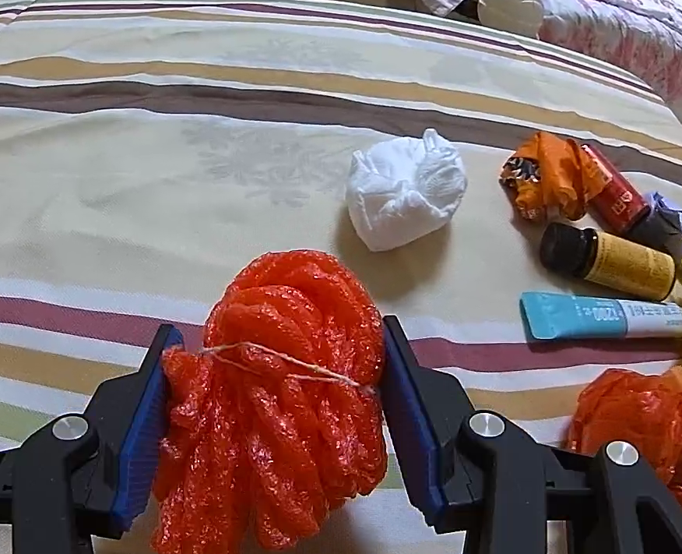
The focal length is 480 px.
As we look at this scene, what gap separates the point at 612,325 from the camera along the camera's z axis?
0.180 metres

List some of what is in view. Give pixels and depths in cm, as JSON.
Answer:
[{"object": "striped bedspread", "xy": [37, 177], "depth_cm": 18.2}]

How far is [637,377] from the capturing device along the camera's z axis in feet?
0.445

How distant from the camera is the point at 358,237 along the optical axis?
0.644 feet

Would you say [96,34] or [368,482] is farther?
[96,34]

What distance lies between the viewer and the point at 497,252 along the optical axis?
0.673 ft

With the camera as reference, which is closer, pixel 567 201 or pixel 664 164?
pixel 567 201

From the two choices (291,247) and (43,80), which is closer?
(291,247)

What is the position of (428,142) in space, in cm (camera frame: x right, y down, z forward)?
(3.6, -5.2, 18.3)

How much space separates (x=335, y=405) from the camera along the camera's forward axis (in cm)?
9.8

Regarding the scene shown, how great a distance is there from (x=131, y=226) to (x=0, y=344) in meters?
0.071

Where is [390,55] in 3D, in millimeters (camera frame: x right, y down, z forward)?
(38, -152, 306)

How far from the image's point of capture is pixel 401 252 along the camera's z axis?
0.195 metres

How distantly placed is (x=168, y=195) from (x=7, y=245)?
0.239 feet

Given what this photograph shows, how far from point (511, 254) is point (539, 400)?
70 mm

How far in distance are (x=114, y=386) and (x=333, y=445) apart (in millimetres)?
46

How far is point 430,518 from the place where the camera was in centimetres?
7.2

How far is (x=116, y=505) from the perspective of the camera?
0.063 meters
